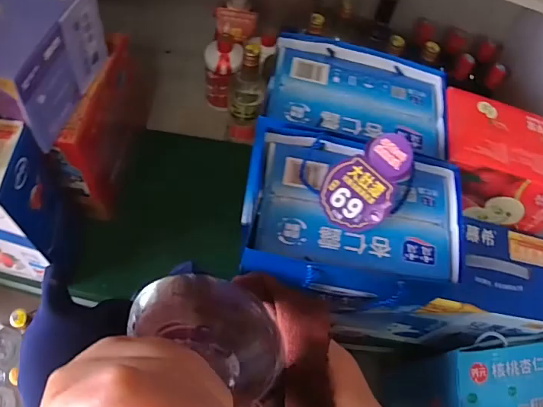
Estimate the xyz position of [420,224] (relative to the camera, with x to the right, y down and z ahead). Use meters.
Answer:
(0.167, 0.024, 0.507)

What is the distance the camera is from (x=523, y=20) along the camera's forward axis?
0.727 m

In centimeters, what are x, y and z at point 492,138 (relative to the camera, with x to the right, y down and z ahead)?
(27.6, -7.9, 53.4)

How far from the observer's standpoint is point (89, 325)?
45.1cm

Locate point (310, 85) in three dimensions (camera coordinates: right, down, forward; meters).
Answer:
(0.049, -0.148, 0.572)

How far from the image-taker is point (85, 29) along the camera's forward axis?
20.91 inches

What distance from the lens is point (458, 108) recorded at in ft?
1.816

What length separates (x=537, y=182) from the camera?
522 millimetres

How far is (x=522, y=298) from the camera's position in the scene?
0.574 m

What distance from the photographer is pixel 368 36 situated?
857mm

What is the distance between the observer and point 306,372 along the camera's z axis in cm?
30.7

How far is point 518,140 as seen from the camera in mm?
539
